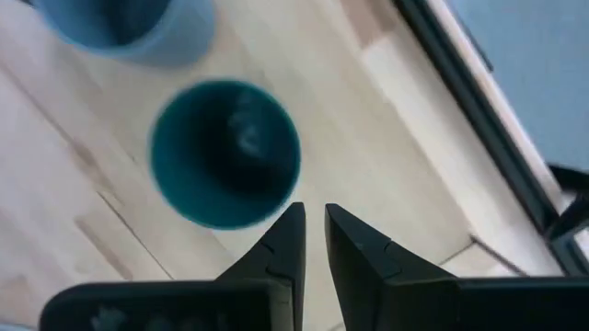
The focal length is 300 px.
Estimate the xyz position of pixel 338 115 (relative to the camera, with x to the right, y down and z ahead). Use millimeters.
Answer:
(39, -43, 262)

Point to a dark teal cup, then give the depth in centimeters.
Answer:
(224, 151), 26.2 centimeters

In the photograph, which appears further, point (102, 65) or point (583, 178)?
point (583, 178)

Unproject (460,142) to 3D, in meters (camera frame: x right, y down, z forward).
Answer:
(0.172, -0.022, 0.306)

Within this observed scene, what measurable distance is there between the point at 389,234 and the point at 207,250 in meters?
0.195

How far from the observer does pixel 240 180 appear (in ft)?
0.875

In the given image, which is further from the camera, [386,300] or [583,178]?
[583,178]

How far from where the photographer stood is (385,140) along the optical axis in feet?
0.868

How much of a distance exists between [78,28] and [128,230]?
0.221 metres

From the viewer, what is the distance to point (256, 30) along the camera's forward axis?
251 mm

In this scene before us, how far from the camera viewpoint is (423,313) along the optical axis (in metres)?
0.047

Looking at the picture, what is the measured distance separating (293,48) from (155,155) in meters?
0.150

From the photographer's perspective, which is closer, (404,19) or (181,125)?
(181,125)

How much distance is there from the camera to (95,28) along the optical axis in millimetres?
202

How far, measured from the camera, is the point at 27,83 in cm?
30.5

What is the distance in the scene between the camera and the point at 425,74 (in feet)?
0.969

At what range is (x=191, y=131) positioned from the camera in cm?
20.5

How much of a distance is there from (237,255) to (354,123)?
16.4cm
